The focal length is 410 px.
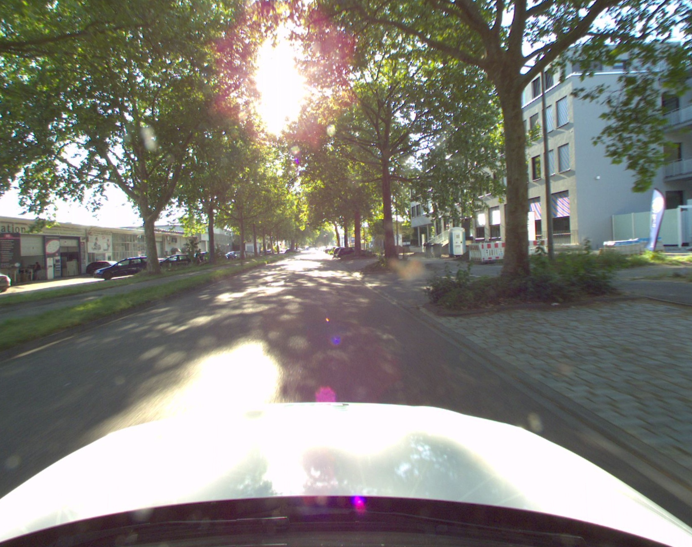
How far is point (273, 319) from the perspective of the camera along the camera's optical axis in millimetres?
8760

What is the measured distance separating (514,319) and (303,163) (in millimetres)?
19429

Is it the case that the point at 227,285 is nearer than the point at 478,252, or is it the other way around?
the point at 227,285

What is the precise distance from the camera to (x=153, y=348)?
6.47m

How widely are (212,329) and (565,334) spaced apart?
20.0ft

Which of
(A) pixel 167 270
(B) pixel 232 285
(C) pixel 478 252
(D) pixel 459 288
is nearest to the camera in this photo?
(D) pixel 459 288

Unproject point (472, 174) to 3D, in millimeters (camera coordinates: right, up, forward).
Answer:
(6177, 4951, 20933)

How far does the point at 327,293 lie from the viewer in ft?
46.0

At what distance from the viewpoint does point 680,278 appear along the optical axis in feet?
37.6

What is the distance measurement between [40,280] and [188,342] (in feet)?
121

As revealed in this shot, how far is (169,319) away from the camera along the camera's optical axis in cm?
947

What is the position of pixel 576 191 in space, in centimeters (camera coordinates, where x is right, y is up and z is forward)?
(1553, 562, 2929)

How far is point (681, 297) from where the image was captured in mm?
8690

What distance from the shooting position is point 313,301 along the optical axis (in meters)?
11.8

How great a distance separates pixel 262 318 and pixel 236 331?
1318mm

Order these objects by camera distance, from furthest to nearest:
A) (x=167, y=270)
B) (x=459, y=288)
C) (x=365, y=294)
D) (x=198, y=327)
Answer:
(x=167, y=270), (x=365, y=294), (x=459, y=288), (x=198, y=327)

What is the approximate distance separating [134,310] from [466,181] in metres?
21.4

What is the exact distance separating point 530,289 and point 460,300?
1.48m

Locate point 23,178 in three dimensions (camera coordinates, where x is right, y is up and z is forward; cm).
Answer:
(-1767, 510, 2052)

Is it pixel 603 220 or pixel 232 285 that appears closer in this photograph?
pixel 232 285

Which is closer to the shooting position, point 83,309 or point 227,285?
point 83,309

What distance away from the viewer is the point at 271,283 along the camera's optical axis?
18617mm

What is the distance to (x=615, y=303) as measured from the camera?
29.0ft
